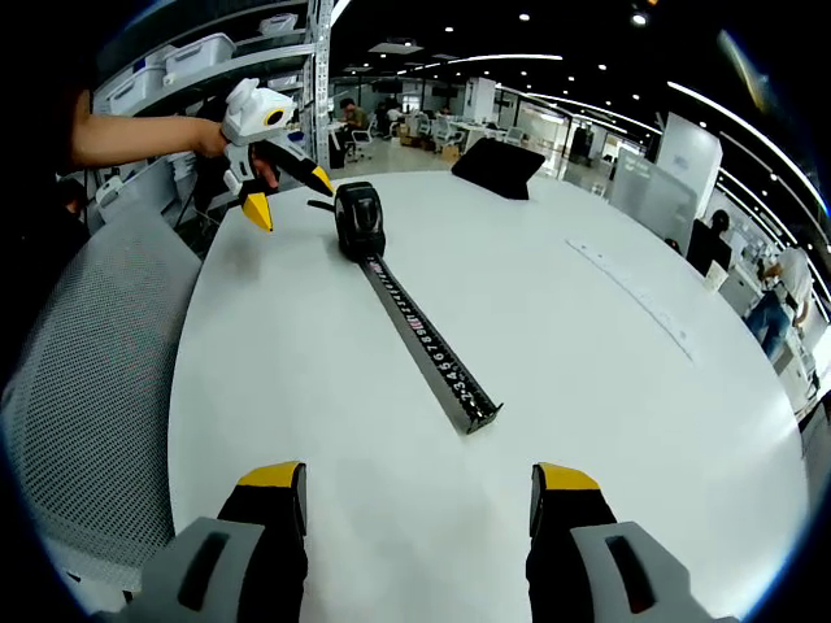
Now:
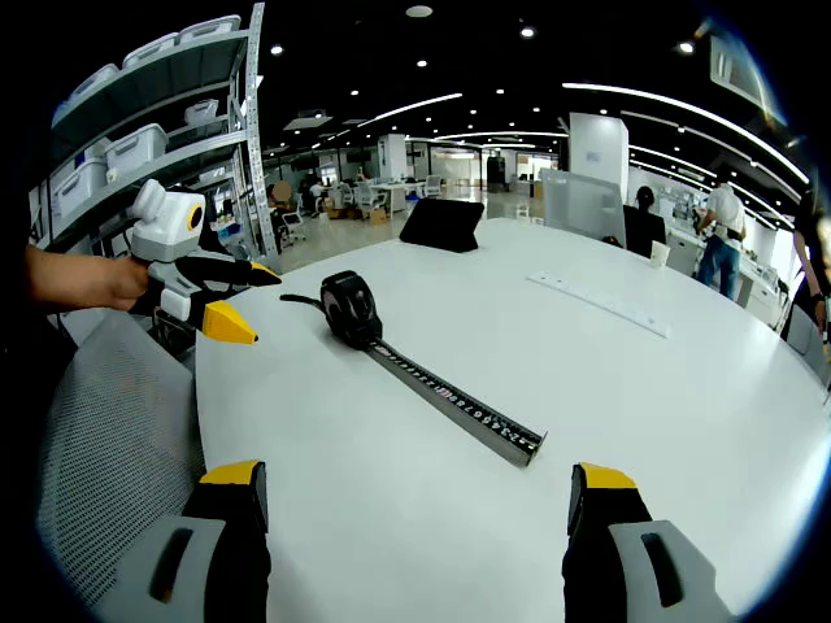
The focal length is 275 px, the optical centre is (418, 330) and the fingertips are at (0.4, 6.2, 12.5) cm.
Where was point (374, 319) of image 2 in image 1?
[378, 235]
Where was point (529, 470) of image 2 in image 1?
[469, 440]
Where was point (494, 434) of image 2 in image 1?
[445, 384]
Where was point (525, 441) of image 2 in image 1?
[475, 405]
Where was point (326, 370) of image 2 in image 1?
[318, 274]
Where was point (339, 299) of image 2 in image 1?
[346, 206]
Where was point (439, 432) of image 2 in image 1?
[396, 367]
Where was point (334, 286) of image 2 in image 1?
[344, 193]
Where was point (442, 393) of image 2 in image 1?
[412, 324]
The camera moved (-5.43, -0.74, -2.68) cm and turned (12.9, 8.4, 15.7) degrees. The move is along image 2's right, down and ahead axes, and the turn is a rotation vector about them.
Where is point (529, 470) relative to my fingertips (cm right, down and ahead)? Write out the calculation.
In image 1: (469, 440)
Lens distortion: too large to triangulate
Depth: about 18.4 cm
Right of the camera: about 8.7 cm
Down from the camera: about 11.0 cm
From the fingertips = (right, down, depth) - fingertips = (8.7, 11.0, 18.4) - (0.4, 6.2, 12.5) = (8.3, 4.8, 5.9) cm
Is that point where the fingertips would close? no
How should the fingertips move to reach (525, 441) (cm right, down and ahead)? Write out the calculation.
In image 1: (475, 405)
Lens distortion: too large to triangulate
Depth: about 19.3 cm
Right of the camera: about 8.5 cm
Down from the camera: about 8.8 cm
From the fingertips = (right, down, depth) - fingertips = (8.5, 8.8, 19.3) - (0.4, 6.2, 12.5) = (8.1, 2.6, 6.8) cm
Is that point where the fingertips would close? no
